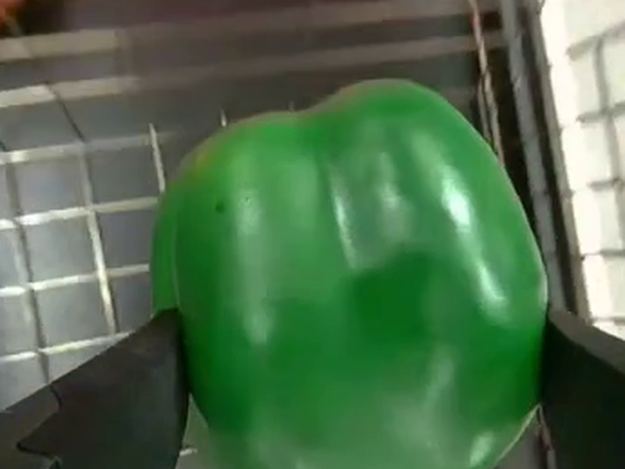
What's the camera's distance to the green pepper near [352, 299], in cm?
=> Maybe 9.3 cm.
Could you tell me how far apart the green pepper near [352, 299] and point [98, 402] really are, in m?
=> Roughly 0.040 m in a straight line.
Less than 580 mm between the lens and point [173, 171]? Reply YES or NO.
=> YES
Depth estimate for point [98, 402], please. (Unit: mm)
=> Depth: 71 mm.
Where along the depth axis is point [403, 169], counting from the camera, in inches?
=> It's about 3.7 in away.
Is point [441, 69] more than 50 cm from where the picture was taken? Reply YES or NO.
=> NO
